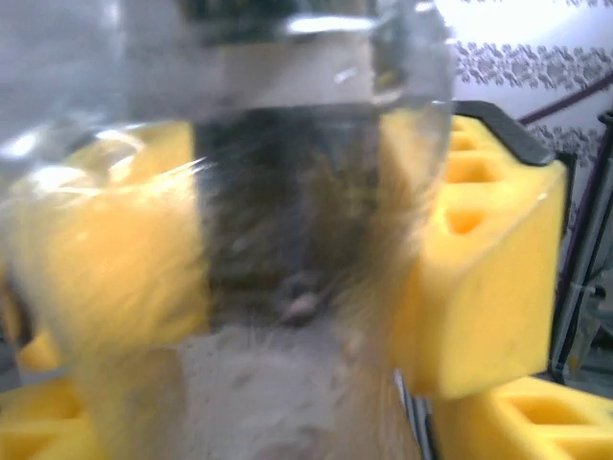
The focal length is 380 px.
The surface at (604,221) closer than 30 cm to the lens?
no

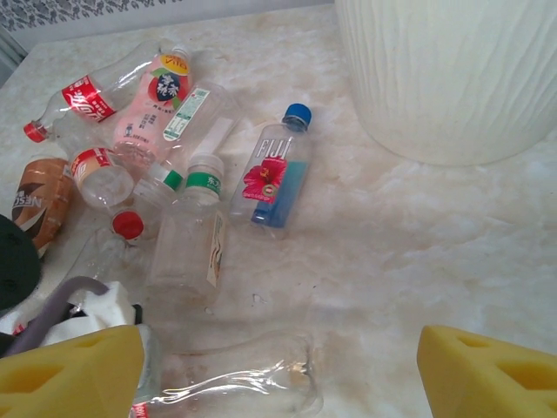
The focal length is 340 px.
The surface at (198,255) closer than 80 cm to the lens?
yes

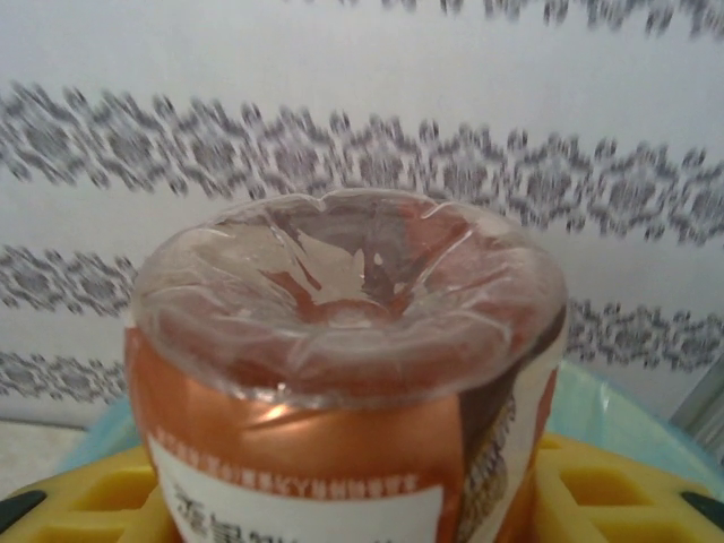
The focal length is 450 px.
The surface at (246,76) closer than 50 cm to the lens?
yes

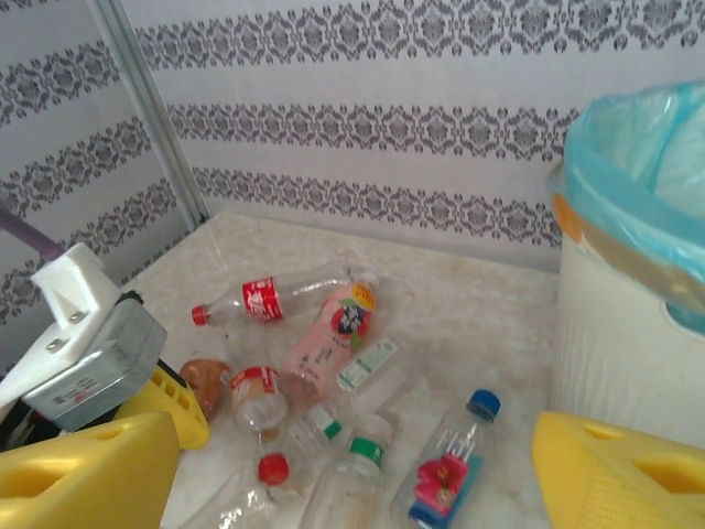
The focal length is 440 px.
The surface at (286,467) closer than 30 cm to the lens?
no

